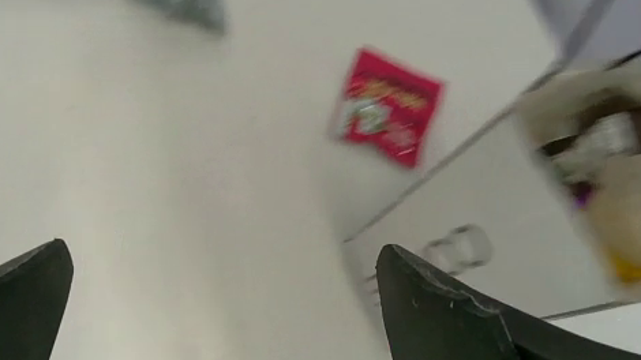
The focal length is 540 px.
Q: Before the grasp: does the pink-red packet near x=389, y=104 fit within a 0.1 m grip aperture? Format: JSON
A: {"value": true}
